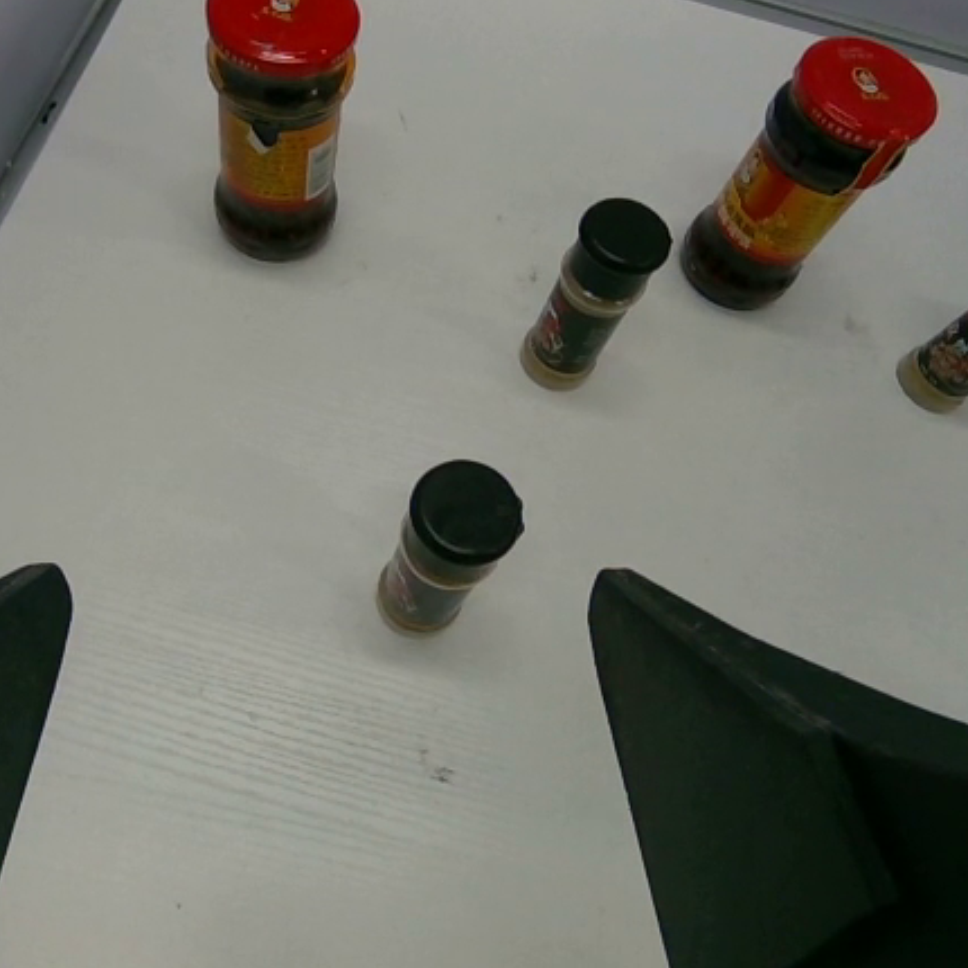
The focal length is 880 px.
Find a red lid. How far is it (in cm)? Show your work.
Position in the image: (284, 19)
Edges: (208, 18), (359, 18)
Size in pixels = 359 − 208 = 151 px
Real size ≈ 6.4 cm
Distance from the camera = focal length × real size ÷ size in pixels = 880 × 6.4 ÷ 151 = 37.3 cm
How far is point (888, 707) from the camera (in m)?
0.086
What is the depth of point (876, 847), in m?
0.068
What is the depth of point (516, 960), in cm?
34.8
